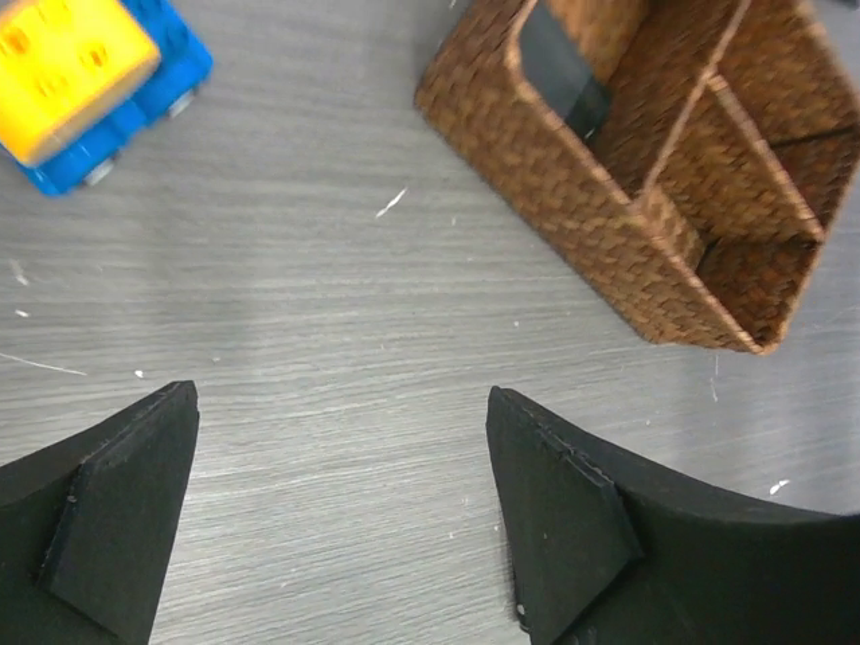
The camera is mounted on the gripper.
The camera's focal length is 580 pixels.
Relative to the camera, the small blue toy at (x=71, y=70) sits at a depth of nineteen centimetres.
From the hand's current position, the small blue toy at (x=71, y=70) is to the left.
